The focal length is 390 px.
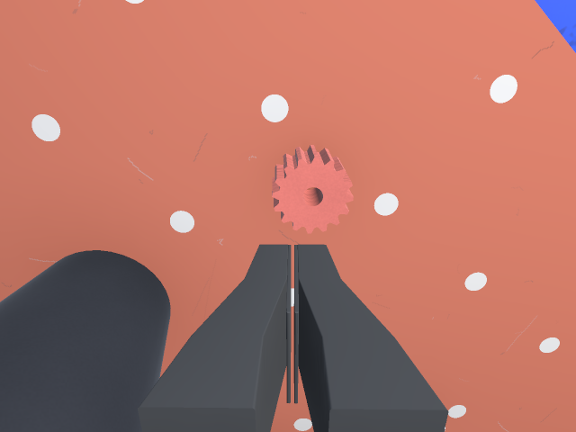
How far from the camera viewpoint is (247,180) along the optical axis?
152 mm

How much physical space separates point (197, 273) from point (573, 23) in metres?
0.169

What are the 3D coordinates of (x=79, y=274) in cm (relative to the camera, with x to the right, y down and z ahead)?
(-7.6, 2.1, 14.1)

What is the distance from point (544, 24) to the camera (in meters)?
0.133

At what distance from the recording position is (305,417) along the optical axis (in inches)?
8.17

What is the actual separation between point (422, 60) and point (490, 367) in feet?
0.510

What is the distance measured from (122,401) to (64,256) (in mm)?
81

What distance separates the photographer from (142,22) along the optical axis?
0.422ft

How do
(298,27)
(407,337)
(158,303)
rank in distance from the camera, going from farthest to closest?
(407,337), (158,303), (298,27)

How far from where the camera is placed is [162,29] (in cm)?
13.0

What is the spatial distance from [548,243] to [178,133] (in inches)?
6.35

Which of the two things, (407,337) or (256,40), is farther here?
(407,337)

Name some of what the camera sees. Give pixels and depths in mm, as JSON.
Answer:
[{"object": "gear", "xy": [313, 200], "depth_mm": 144}, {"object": "cup", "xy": [82, 346], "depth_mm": 110}]

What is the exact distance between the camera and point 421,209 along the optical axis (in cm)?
16.0

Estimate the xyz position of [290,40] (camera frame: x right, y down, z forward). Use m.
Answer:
(0.001, -0.060, 0.132)

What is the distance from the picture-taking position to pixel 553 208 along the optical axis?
162 millimetres

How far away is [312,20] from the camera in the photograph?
130 mm

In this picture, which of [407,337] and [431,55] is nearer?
[431,55]
